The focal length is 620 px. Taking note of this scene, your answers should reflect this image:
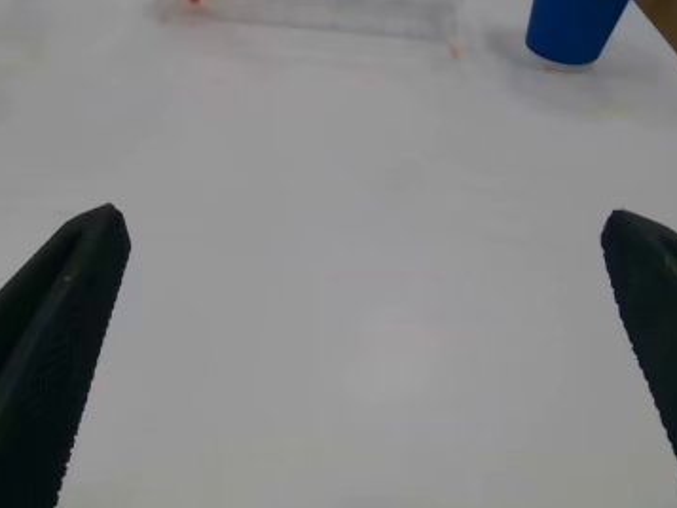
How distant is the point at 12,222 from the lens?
313 millimetres

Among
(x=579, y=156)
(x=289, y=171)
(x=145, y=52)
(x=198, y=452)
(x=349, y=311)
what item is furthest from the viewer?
(x=145, y=52)

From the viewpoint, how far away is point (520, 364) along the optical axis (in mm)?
282

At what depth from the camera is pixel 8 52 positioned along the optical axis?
17.05 inches

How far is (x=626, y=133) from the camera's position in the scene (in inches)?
17.04

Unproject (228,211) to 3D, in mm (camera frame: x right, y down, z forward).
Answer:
(-60, -23, 336)

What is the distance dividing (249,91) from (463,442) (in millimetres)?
280

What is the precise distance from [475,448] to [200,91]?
29.6cm

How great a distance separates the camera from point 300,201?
34.7 centimetres

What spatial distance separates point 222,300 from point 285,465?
88 millimetres

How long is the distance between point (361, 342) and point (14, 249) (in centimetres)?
17.8

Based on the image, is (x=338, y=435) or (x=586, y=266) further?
(x=586, y=266)

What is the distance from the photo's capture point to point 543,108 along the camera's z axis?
1.463 feet

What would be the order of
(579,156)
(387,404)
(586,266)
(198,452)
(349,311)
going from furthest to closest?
1. (579,156)
2. (586,266)
3. (349,311)
4. (387,404)
5. (198,452)

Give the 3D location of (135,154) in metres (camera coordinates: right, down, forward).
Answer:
(-0.121, -0.059, 0.363)

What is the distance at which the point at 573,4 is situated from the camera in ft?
1.472

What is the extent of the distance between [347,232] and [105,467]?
168 mm

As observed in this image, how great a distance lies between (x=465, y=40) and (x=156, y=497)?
1.413 feet

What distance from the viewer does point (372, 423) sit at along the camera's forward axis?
9.98 inches

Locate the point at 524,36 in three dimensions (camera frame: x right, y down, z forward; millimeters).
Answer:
(158, -185, 529)

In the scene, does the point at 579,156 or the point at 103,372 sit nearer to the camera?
the point at 103,372

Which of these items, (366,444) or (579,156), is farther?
(579,156)

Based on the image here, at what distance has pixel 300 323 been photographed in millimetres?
286
